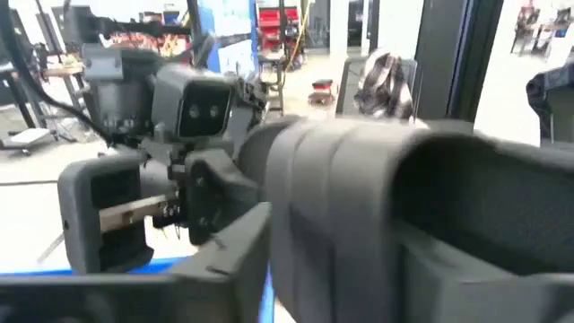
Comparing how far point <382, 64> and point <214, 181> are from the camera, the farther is point <382, 64>.
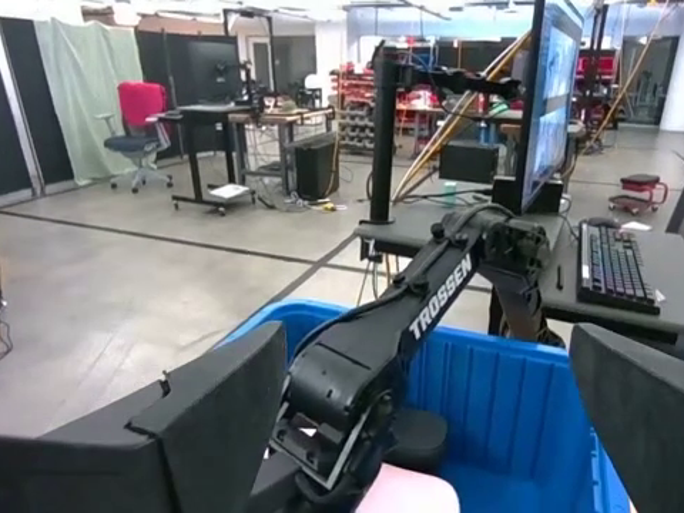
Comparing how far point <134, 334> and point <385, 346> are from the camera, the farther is point <134, 334>.
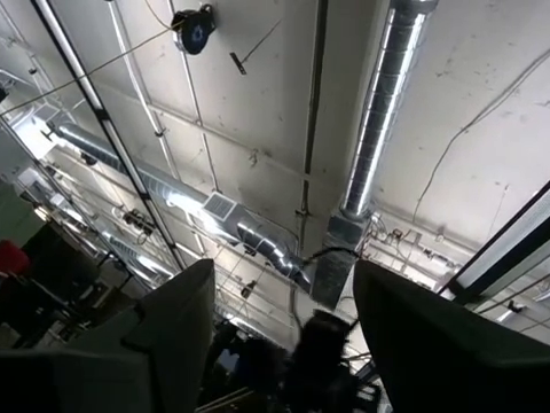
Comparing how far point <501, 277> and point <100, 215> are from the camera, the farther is point <100, 215>.
